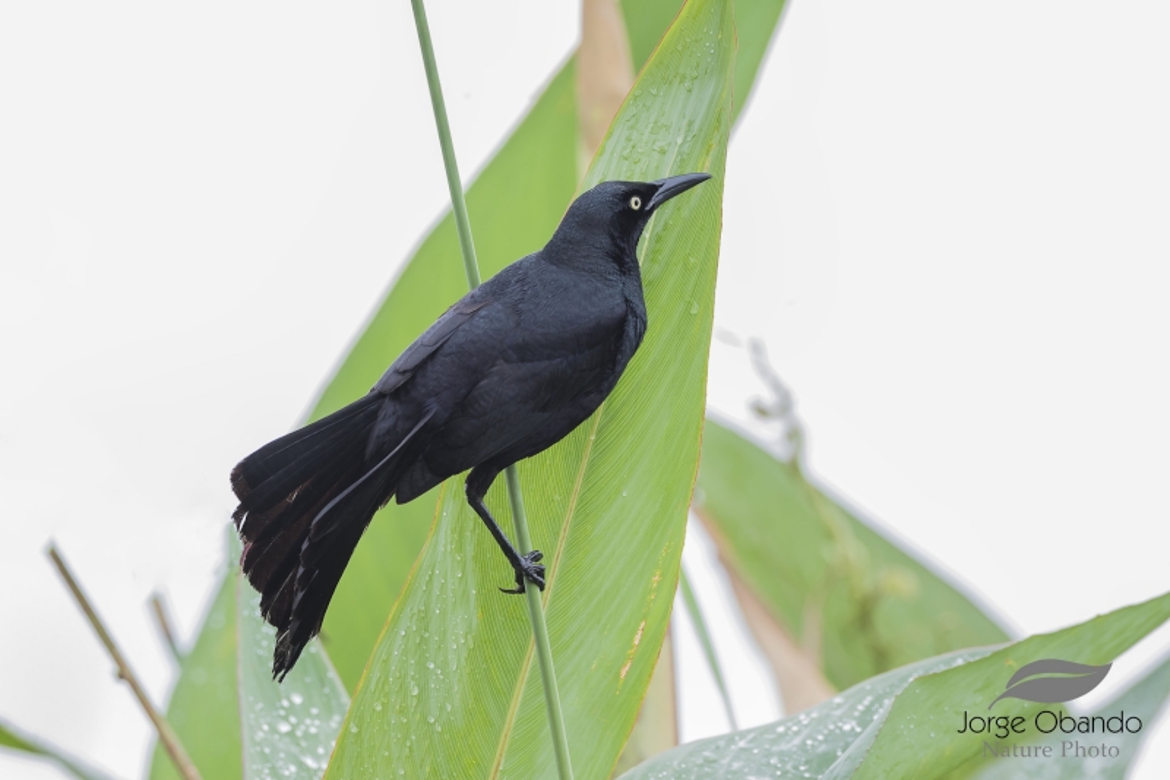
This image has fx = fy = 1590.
- Could you estimate how far the black bird is from the camera (inches)? Number only.
= 31.5
- What distance separates the thin green stalk located at column 541, row 632 from the camera (inches)? Number only.
= 31.2
- Which one is more distant from the lens: the surface at column 275, row 515 or the surface at column 691, row 242?
= surface at column 691, row 242
- Tell me the distance from the camera to the surface at column 420, row 649. Measure in inches. Number only.
= 37.0
- From where this photo was taken, how far away is the surface at column 557, row 610 (inches)? Number only.
= 37.8
